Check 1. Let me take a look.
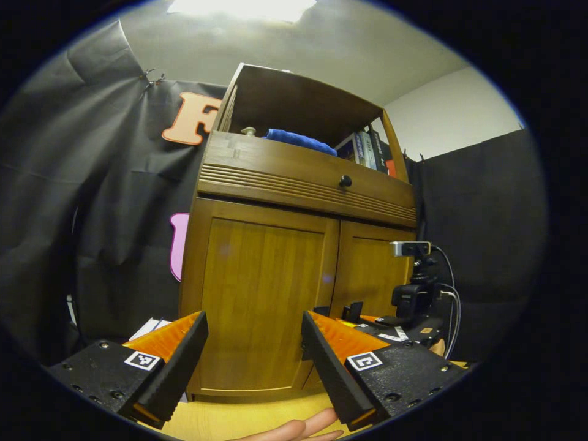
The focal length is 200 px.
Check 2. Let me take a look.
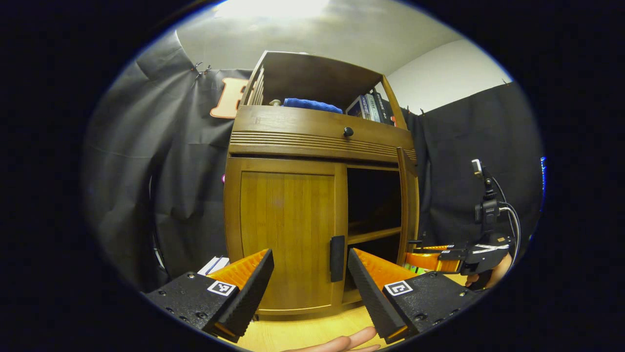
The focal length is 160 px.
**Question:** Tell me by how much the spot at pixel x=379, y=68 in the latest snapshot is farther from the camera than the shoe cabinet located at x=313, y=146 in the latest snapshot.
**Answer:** Something like 46.4 in.

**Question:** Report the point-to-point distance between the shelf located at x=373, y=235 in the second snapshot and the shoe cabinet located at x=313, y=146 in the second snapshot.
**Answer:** approx 12.0 in

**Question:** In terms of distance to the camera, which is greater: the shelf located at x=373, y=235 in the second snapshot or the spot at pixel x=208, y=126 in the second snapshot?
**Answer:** Looks like the spot at pixel x=208, y=126 in the second snapshot.

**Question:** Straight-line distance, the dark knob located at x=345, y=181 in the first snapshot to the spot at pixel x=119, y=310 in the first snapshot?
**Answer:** About 32.9 in apart.

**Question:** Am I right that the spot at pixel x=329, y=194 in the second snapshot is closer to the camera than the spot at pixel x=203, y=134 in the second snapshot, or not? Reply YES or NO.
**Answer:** YES

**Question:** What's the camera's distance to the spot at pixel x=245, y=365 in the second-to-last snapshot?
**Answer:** Close to 10.6 in.

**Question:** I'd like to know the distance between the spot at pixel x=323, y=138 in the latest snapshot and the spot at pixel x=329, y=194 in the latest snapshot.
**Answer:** Roughly 5.9 in in a straight line.

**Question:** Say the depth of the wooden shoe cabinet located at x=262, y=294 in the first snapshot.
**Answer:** 12.0 in or so.

